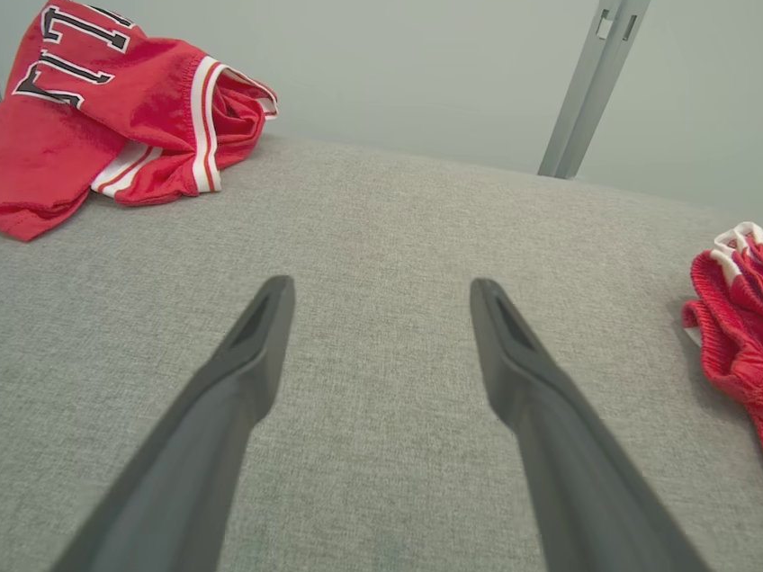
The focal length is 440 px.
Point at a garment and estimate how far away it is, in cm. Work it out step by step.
Pixel: (127, 114)
Endpoints: (3, 99), (218, 189)
Apparent span = √((218 - 3)² + (189 - 99)²) = 233 px
Real span ≈ 17.0 cm
Depth = focal length × real span / apparent span = 440 × 17.0 / 233 = 32.1 cm
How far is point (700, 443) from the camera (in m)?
0.200
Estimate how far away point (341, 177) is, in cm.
37.1
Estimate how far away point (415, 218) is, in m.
0.326
